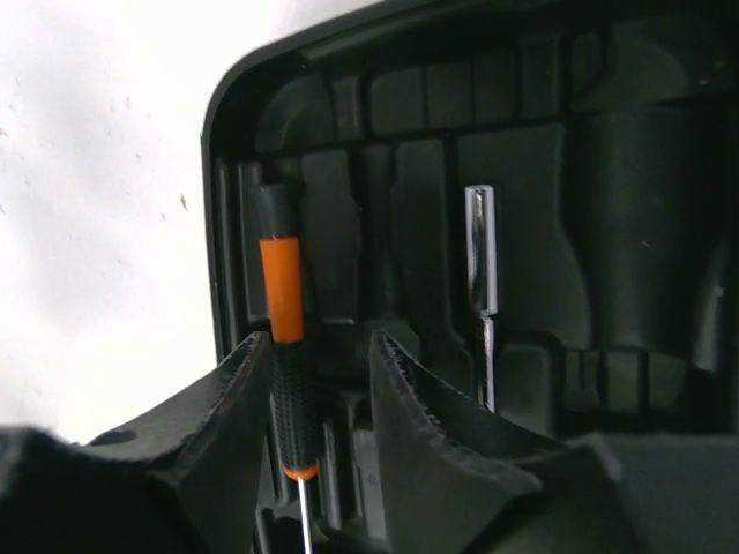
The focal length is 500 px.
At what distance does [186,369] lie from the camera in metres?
0.220

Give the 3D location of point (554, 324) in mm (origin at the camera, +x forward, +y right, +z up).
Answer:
(137, 49, -13)

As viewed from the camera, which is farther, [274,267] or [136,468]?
[274,267]

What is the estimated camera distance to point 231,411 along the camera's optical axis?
8.6cm

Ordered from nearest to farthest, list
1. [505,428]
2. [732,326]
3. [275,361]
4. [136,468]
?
[136,468] → [505,428] → [732,326] → [275,361]

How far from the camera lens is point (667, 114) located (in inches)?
4.65

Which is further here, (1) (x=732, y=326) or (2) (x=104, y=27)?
(2) (x=104, y=27)

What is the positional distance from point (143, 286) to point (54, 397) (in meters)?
0.108

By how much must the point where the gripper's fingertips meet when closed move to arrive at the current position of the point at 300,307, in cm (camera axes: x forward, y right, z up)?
(0.6, -0.7, 1.0)

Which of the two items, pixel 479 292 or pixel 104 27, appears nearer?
pixel 479 292

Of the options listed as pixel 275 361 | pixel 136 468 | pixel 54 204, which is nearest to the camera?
pixel 136 468

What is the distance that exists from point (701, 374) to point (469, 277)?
0.058 metres

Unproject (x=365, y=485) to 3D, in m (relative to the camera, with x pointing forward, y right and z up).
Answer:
(0.164, -0.002, -0.069)

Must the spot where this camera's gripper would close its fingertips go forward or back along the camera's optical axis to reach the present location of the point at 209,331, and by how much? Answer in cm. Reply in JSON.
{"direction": "forward", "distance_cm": 6.2}

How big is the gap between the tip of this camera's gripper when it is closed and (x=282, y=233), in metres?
0.034

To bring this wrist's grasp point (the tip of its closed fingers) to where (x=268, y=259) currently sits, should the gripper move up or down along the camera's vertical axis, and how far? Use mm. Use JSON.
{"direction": "up", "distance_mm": 25}

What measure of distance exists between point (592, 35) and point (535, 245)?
51 millimetres

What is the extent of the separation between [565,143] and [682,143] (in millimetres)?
25

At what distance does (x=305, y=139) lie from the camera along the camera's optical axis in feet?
0.508

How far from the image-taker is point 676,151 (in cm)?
11.8

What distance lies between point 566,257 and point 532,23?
5.9 cm

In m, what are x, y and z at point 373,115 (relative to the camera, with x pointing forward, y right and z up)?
(0.146, 0.001, 0.047)

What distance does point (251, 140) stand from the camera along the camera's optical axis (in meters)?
0.157

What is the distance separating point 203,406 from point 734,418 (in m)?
0.114

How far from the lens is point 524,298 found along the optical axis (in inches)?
5.44

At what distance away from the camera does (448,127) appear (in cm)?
14.0

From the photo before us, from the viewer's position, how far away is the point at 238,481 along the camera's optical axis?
9.0 centimetres
